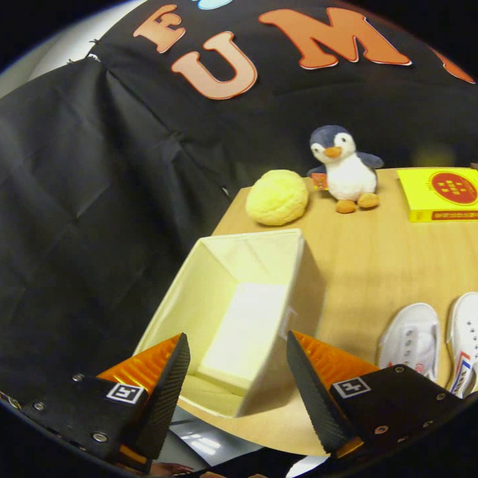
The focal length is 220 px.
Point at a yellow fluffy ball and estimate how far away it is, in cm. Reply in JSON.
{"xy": [277, 196], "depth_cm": 48.3}
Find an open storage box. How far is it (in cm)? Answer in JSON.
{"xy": [239, 311], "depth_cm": 41.4}
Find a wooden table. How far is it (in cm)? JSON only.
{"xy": [373, 266], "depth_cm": 33.7}
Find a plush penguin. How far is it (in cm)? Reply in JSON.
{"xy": [344, 168], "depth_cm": 40.3}
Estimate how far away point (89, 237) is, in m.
0.70
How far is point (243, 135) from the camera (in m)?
0.75
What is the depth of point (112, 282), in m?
0.76
